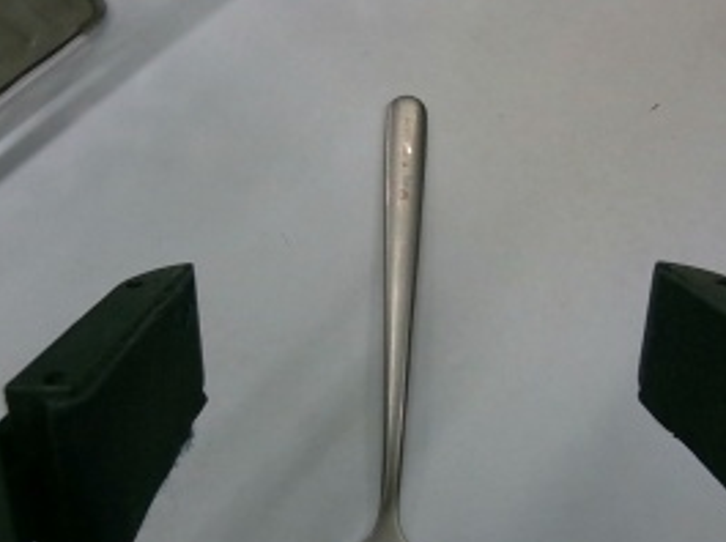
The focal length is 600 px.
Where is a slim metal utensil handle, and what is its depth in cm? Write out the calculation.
Location: (406, 138)
Endpoints: (397, 497), (407, 97)
Apparent size = √((407 − 397)² + (497 − 97)²) = 400 px
True size ≈ 12.3 cm
Depth = focal length × true size ÷ apparent size = 600 × 12.3 ÷ 400 = 18.4 cm
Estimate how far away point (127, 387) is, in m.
0.07
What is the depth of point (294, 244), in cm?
18.0
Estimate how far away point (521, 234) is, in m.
0.18
